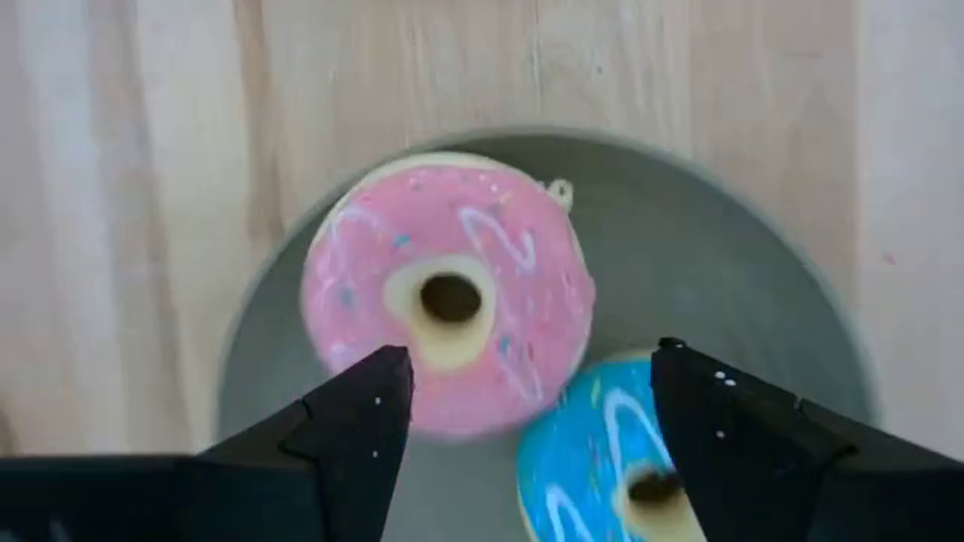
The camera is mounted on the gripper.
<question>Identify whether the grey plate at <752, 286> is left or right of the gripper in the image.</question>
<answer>right</answer>
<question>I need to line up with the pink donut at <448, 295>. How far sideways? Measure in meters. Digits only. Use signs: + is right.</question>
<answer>-0.020</answer>
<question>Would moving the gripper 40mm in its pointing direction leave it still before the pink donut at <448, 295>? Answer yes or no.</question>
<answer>No.</answer>
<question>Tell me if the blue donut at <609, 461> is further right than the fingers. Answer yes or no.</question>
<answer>Yes.</answer>
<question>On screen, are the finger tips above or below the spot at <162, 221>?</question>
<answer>Below.</answer>
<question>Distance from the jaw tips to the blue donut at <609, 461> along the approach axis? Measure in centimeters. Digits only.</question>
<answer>1.0</answer>
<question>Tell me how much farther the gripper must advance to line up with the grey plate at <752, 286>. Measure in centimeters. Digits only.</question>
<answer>4.2</answer>
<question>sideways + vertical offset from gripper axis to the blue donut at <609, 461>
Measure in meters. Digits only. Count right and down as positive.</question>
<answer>(0.023, 0.039)</answer>
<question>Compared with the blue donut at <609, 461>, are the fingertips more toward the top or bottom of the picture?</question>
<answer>Top.</answer>
